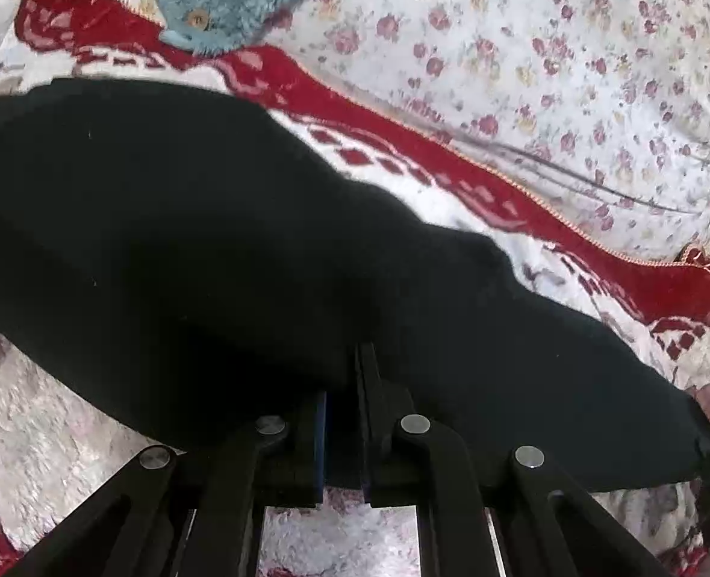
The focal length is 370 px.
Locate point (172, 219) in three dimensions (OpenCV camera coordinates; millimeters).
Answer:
(-62, -23, 114)

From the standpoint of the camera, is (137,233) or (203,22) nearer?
(137,233)

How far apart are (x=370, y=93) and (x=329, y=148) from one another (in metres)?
0.15

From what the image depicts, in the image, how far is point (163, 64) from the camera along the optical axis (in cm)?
24.8

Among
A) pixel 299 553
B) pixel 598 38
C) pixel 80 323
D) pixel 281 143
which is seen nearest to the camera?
pixel 80 323

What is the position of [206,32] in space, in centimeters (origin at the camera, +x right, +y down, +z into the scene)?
(-15.7, -27.3, 30.4)

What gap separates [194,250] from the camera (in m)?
0.12

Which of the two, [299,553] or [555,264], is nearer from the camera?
[299,553]

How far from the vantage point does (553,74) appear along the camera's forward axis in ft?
1.17

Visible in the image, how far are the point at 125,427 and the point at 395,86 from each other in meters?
0.39

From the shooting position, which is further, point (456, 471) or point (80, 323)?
point (80, 323)

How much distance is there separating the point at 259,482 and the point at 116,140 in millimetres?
122

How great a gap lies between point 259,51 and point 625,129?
0.50m

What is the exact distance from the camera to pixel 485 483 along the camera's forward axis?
2.61 inches

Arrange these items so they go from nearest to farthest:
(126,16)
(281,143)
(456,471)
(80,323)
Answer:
(456,471), (80,323), (281,143), (126,16)

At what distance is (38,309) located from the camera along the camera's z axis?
0.276 feet

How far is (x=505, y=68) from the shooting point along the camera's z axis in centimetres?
35.1

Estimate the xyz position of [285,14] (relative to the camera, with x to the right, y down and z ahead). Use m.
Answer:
(-0.071, -0.293, 0.314)

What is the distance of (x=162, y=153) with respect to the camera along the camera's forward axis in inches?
4.60

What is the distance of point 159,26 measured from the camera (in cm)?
29.6

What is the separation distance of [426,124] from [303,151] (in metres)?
0.27

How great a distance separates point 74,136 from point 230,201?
0.07 meters

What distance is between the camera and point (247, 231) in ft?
0.43
